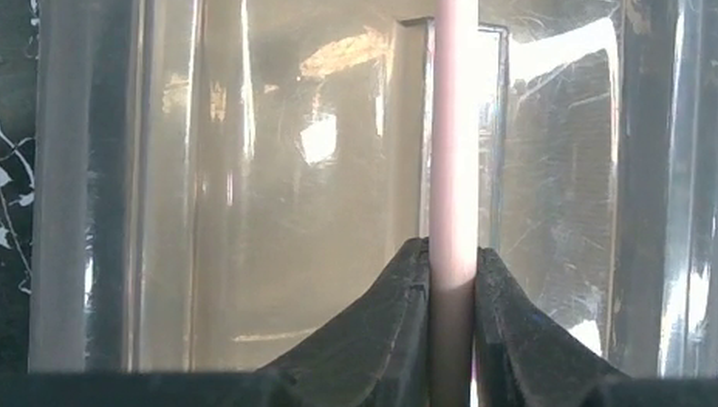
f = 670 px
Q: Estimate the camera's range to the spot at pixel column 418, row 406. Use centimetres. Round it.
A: 11
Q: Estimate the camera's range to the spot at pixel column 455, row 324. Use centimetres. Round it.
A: 12
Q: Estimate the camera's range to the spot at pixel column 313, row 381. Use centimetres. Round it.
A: 8
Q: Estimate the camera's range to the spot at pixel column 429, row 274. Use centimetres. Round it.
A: 12
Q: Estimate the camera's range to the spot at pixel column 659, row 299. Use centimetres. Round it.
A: 20
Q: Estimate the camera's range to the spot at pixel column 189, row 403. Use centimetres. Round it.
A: 3
